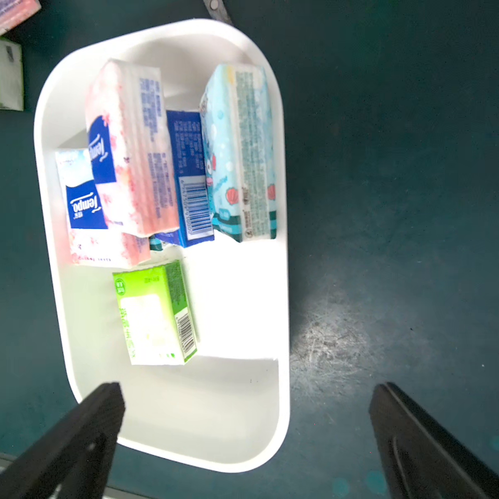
**Would choosing the light green pack located at x=150, y=290 be an error if the request was for whichever of the light green pack located at x=150, y=290 and the teal pack located at x=236, y=102 is further left in the image?**
No

**If the robot shifts sideways to the camera's left, does it go toward or away from the light green pack located at x=150, y=290?**
Toward

**Picture a shutter sliding down over the image from the top. Which gets covered first: the teal pack located at x=236, y=102 or the light green pack located at x=150, y=290?**
The teal pack

**Reading the image from its top edge downward, does the teal pack located at x=236, y=102 come before the light green pack located at x=150, y=290?**
Yes

